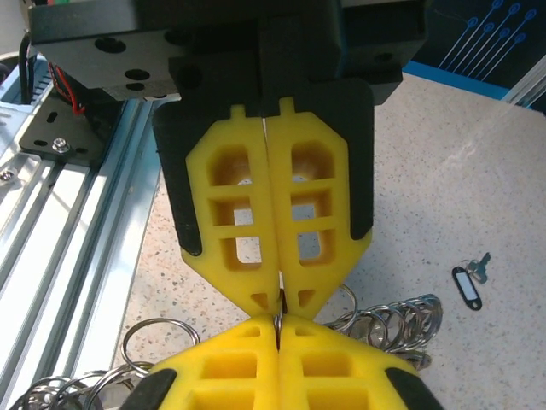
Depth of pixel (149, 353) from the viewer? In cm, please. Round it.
24cm.

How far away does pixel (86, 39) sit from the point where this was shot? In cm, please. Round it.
7cm.

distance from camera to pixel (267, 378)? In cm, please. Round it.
6cm.

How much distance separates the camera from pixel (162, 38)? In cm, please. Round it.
8cm.

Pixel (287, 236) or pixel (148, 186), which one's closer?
Pixel (287, 236).

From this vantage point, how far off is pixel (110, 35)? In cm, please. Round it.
7cm.

